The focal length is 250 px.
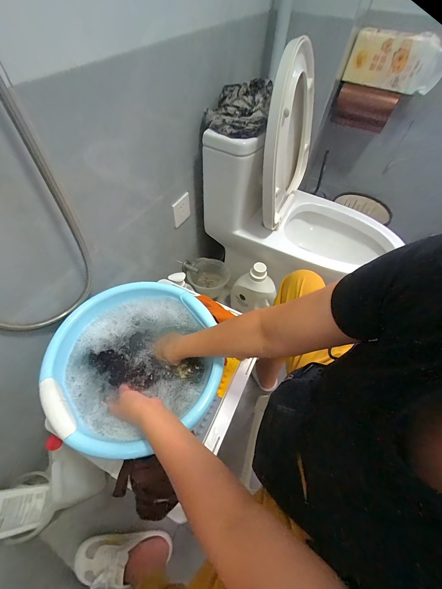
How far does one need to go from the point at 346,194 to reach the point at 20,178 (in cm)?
132.2

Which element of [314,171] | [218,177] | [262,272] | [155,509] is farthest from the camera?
[314,171]

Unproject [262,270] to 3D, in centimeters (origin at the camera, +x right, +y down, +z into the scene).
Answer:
(14.5, -8.9, 88.6)

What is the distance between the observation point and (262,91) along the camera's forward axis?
63.8 cm

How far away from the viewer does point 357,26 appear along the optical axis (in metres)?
0.788

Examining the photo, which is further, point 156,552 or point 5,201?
point 156,552

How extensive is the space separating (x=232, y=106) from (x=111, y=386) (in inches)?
30.26

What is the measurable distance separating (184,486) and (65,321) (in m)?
0.419

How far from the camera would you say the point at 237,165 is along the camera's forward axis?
2.294 feet

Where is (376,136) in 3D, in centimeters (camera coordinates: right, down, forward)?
(63.7, -65.3, 101.4)

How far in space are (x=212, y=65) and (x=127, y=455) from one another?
986mm

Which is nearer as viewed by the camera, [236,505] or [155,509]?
[236,505]

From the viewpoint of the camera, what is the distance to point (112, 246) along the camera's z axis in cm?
75.0

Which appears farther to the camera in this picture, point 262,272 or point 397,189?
point 397,189

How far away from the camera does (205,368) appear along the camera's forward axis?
0.538 meters

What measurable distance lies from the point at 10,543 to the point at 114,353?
1.815 feet

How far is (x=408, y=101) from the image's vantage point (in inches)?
34.95

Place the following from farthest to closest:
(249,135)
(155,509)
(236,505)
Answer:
1. (249,135)
2. (155,509)
3. (236,505)

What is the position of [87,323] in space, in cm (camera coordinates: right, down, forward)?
(-31.0, 6.6, 56.2)

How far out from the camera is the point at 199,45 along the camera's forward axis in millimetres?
624

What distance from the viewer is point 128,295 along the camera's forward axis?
58.9 cm

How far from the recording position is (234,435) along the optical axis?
869mm

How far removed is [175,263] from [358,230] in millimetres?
748
